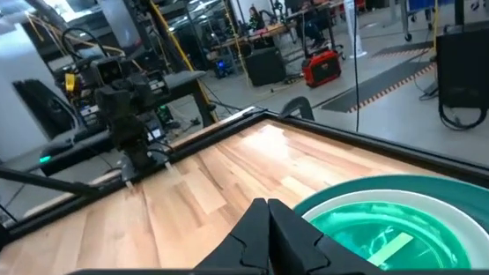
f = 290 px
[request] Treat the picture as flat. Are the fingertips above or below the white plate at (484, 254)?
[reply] Above
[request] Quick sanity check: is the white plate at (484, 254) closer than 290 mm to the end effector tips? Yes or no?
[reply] Yes
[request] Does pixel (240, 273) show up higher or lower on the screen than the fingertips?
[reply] Lower
